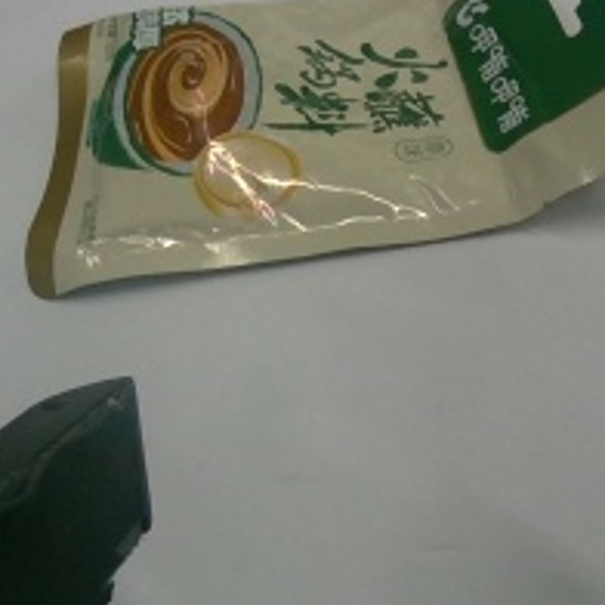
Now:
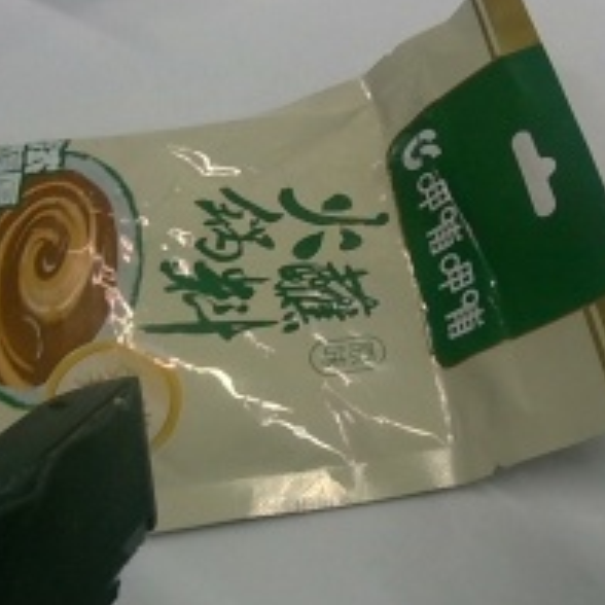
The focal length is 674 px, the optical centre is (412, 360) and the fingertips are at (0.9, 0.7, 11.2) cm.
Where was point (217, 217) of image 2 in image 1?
[315, 58]
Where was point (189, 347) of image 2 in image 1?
[303, 138]
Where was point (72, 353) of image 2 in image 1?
[215, 138]
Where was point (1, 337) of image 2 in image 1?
[157, 131]
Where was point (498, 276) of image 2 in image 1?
[538, 84]
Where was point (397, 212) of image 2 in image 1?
[454, 58]
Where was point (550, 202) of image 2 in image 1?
[577, 25]
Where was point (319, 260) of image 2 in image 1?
[396, 89]
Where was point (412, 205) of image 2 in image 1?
[466, 50]
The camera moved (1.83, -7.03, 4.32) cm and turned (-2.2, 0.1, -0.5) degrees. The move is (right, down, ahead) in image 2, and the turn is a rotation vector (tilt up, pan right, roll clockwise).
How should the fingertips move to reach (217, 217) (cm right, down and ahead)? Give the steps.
Match in image 1: (315, 58)
Lens distortion: small
Corrected for the turn = (315, 58) rotated by (2.2, -0.1, 0.5) degrees = (315, 25)
Disparity in y = 25 - 217 = -192 px
Pixels from centre = 25 - 360 = -335 px
Depth = (focal length * move down - pixels from centre * move ahead) / disparity = (674 * (-7.03) - (-335) * 4.32) / (-192) = (-4738.22 - (-1447.2)) / (-192) = -3291.02 / (-192) = 17.1 cm
Right of the camera = (x - centre x) * depth / focal length = (217 - 412) * 17.1 / 674 = -4.9 cm
Down from the camera = (y - centre y) * depth / focal length = (217 - 360) * 17.1 / 674 = -3.6 cm
Offset = (right, down, depth) - fingertips = (-4.9, -3.6, 17.1) - (0.9, 0.7, 11.2) = (-5.8, -4.3, 5.9) cm
Is that point where the fingertips would close? no
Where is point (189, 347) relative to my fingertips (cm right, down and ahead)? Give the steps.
Match in image 1: (303, 138)
Lens distortion: small
Corrected for the turn = (303, 138) rotated by (2.2, -0.1, 0.5) degrees = (302, 108)
Disparity in y = 108 - 347 = -239 px
Pixels from centre = 108 - 360 = -252 px
Depth = (focal length * move down - pixels from centre * move ahead) / disparity = (674 * (-7.03) - (-252) * 4.32) / (-239) = (-4738.22 - (-1088.64)) / (-239) = -3649.58 / (-239) = 15.3 cm
Right of the camera = (x - centre x) * depth / focal length = (189 - 412) * 15.3 / 674 = -5.1 cm
Down from the camera = (y - centre y) * depth / focal length = (347 - 360) * 15.3 / 674 = -0.3 cm
Offset = (right, down, depth) - fingertips = (-5.1, -0.3, 15.3) - (0.9, 0.7, 11.2) = (-6.0, -1.0, 4.1) cm
Is that point where the fingertips would close? no
